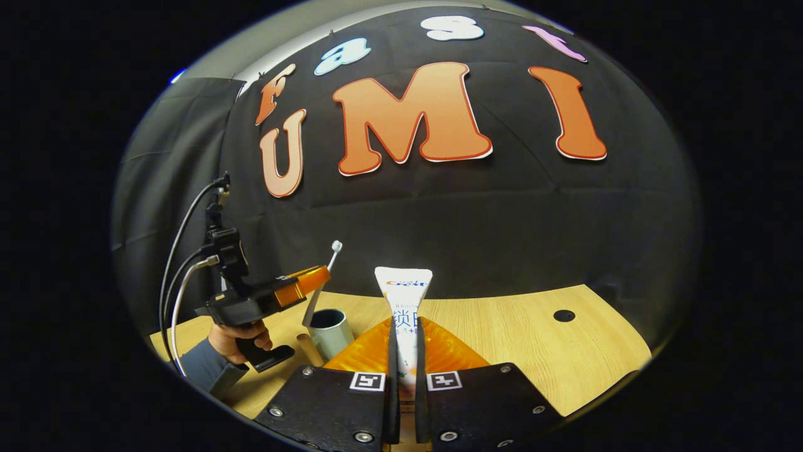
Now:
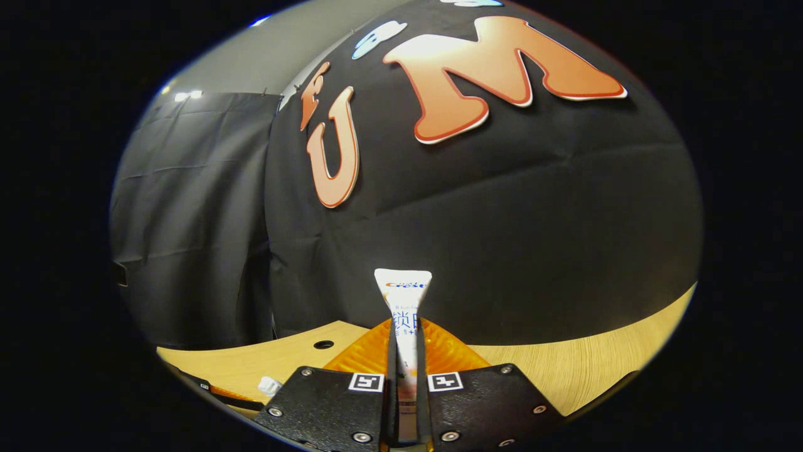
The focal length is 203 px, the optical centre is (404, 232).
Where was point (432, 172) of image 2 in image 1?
[344, 191]
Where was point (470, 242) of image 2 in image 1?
[359, 231]
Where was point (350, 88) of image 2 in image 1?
[304, 110]
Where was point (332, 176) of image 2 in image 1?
[281, 175]
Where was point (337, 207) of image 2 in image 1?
[282, 198]
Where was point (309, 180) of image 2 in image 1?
[258, 169]
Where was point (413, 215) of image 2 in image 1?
[331, 213]
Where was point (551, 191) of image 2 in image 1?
[401, 211]
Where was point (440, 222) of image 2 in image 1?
[345, 219]
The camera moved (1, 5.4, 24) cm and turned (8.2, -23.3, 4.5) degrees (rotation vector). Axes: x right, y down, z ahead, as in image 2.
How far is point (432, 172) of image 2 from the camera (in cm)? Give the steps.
Same point in image 1: (344, 191)
Lens distortion: too large to triangulate
Depth by eye ≈ 26.5 cm
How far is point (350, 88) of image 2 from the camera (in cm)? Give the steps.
Same point in image 1: (304, 110)
Lens distortion: too large to triangulate
Depth by eye ≈ 35.1 cm
